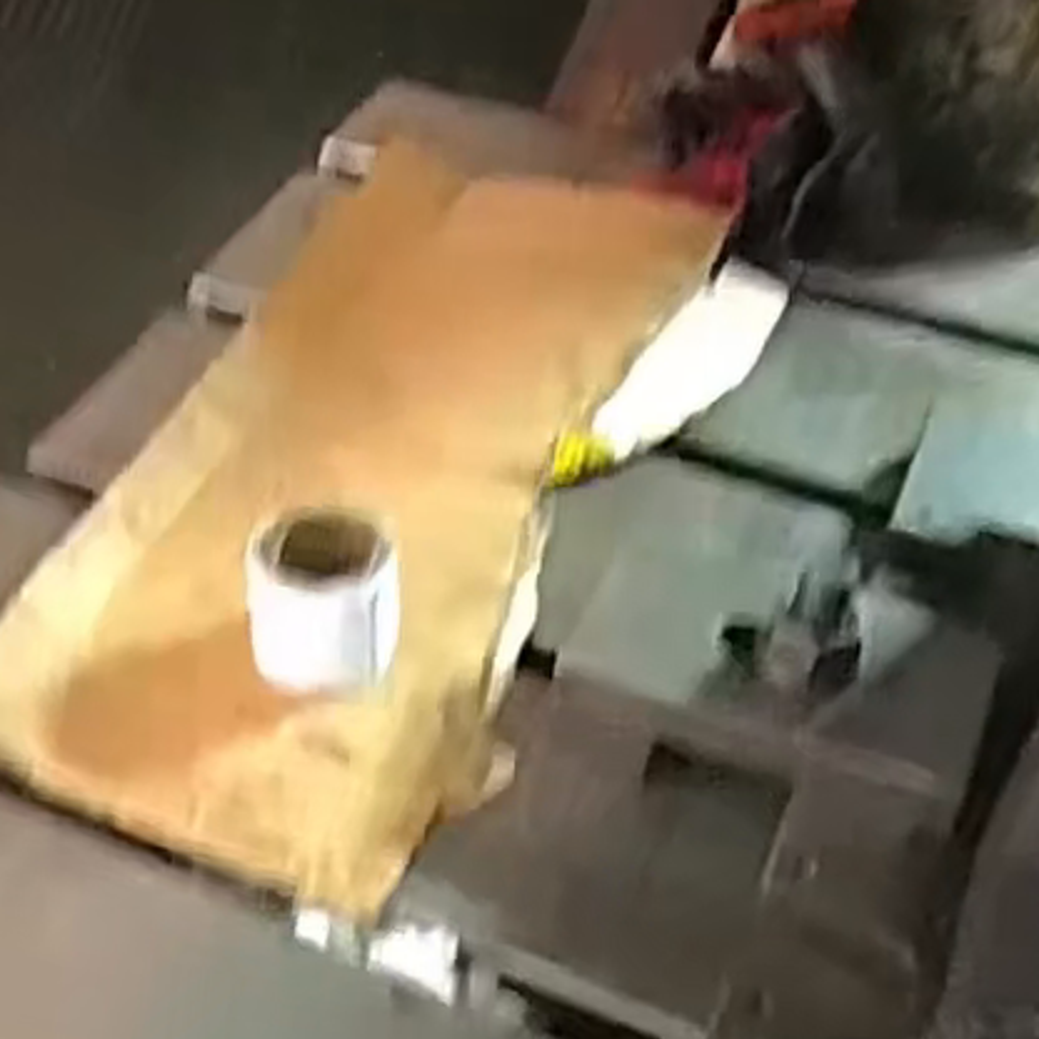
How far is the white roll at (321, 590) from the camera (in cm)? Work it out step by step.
Opposite edges: (321, 508), (321, 693)
True size: about 7.6 cm
Size in pixels = 693 - 508 = 185 px
Focal length: about 1610 px
Distance = focal length * true size / size in pixels = 1610 * 7.6 / 185 = 66.1 cm
